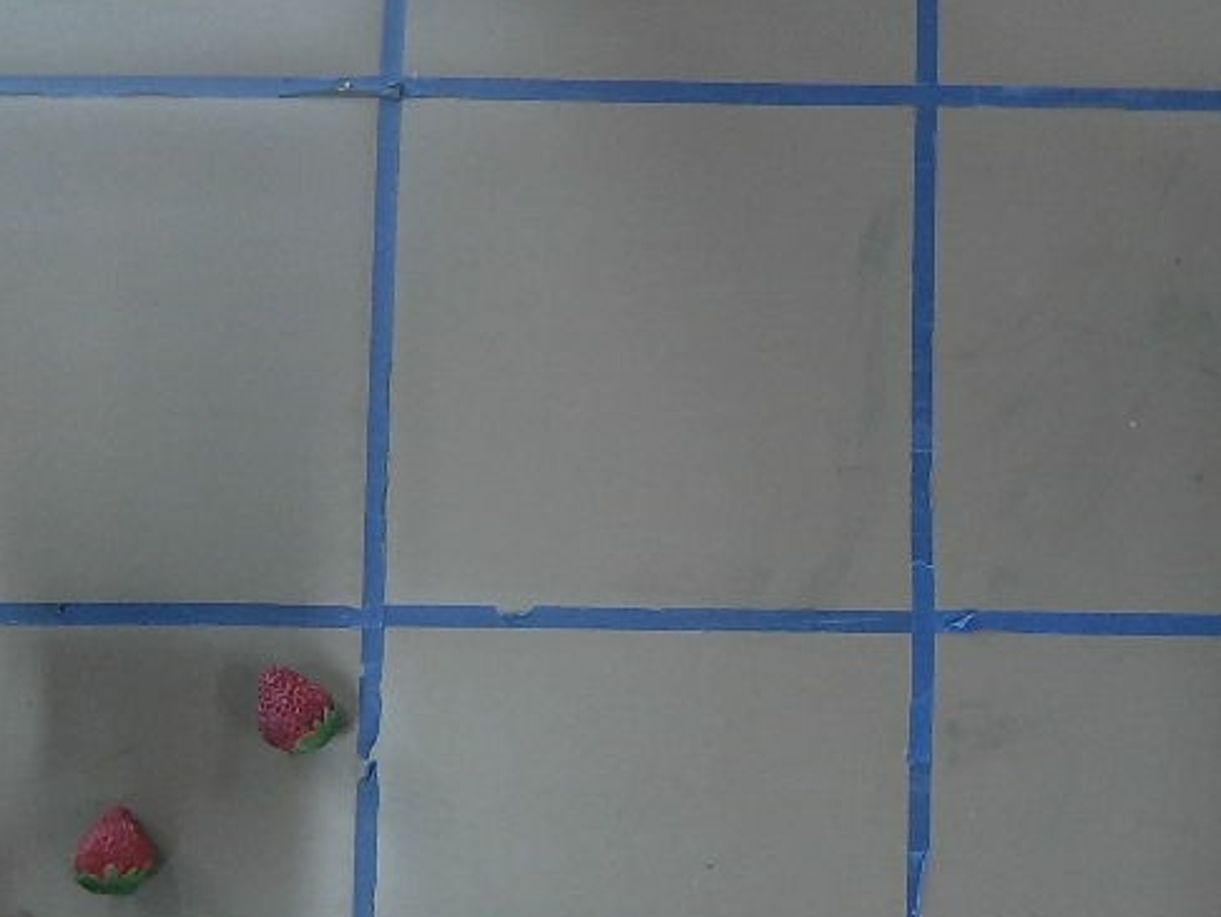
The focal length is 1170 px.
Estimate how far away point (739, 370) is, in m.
0.523
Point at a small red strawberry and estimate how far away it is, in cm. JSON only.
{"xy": [297, 719], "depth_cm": 48.7}
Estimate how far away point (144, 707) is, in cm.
51.5
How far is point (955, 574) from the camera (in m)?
0.521
